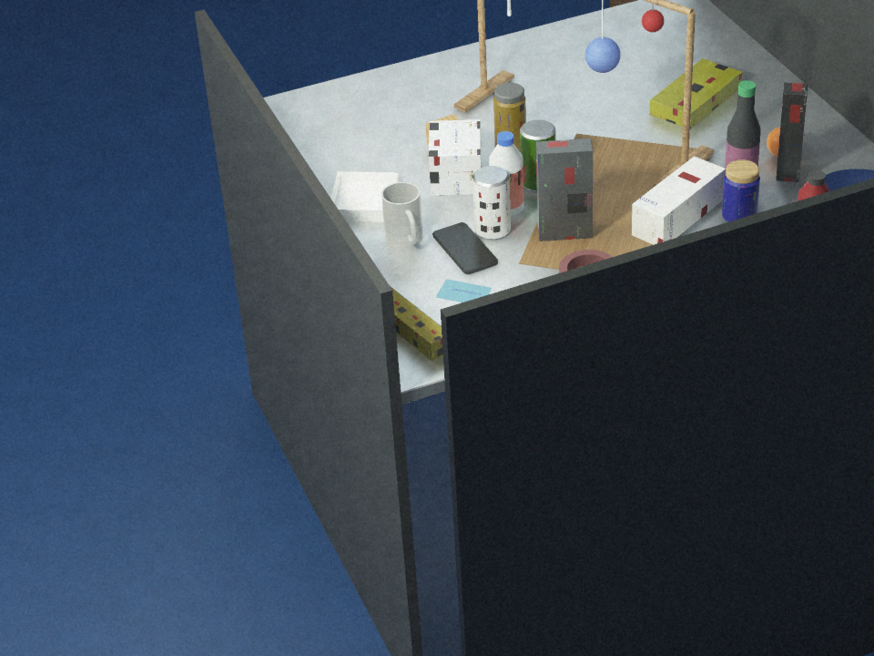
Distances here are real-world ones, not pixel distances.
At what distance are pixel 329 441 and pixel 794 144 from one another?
1046 millimetres

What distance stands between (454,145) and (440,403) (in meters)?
0.898

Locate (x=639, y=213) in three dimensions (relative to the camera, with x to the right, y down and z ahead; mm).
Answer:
(361, -204, 3177)

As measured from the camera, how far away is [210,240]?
459.2cm

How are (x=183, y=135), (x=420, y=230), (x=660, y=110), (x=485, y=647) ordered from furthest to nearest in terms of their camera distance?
1. (x=183, y=135)
2. (x=660, y=110)
3. (x=420, y=230)
4. (x=485, y=647)

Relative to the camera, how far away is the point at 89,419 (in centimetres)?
407.6

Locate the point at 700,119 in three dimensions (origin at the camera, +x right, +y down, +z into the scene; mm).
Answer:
(518, -409, 3505)

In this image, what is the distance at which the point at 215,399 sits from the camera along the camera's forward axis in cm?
410.9

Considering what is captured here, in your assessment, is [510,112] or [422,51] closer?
[510,112]

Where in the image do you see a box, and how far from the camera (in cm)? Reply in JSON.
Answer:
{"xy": [791, 131], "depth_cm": 326.1}

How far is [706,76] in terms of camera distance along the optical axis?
356.7cm

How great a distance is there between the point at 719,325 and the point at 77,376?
76.71 inches

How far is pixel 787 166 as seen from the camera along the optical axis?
10.859 ft

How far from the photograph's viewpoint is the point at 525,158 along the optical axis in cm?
330.3

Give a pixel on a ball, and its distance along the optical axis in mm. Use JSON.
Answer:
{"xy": [603, 55], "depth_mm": 3319}

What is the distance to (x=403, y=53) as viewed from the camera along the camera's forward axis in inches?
207.78

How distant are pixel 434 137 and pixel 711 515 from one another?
890mm

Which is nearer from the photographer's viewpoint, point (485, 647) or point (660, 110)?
point (485, 647)

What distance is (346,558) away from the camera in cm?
363.3
